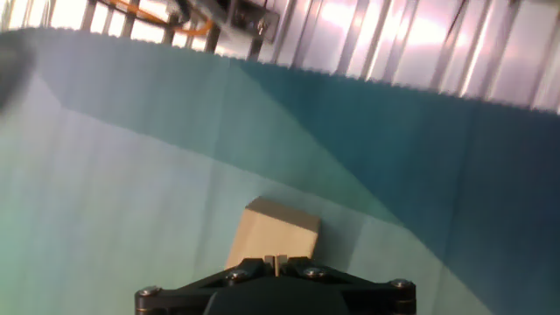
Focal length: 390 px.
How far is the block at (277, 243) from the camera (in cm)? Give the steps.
True size ≈ 5.9 cm
Edge pixels: (237, 230), (310, 255)
Size in pixels = √((310 − 237)² + (255 − 230)²) = 77 px
Distance = focal length × true size ÷ size in pixels = 390 × 5.9 ÷ 77 = 29.9 cm
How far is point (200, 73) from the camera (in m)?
0.362
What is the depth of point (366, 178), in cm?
35.0
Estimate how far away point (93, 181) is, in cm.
37.8
